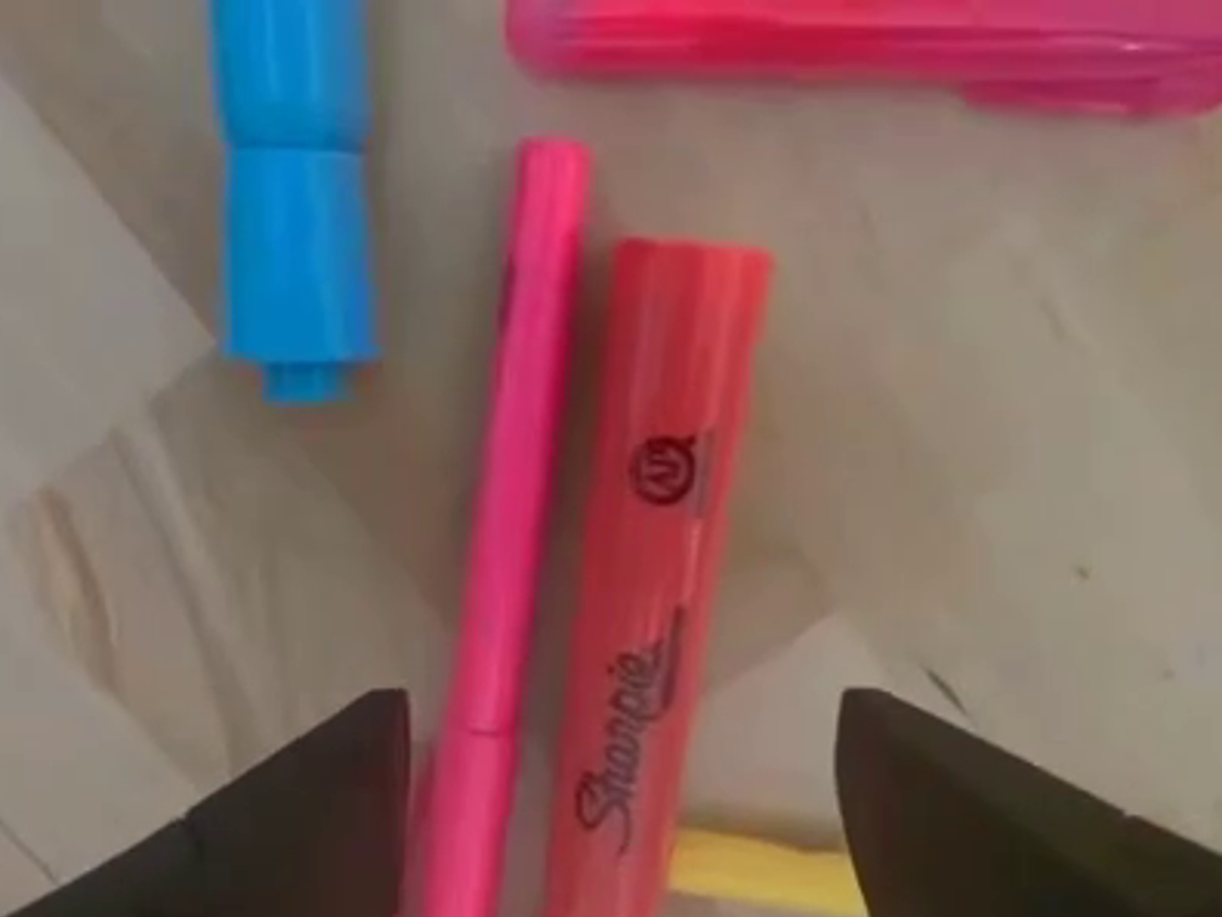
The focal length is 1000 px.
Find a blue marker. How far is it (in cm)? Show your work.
Pixel: (288, 47)
Opposite edges: (229, 203), (362, 198)
Size in the image = sqrt((362 - 229)^2 + (203 - 198)^2) = 133 px
Physical size: about 1.4 cm
Depth = focal length * physical size / size in the image = 1000 * 1.4 / 133 = 10.5 cm
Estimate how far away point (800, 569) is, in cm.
13.5
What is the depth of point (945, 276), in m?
0.123
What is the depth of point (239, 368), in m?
0.129
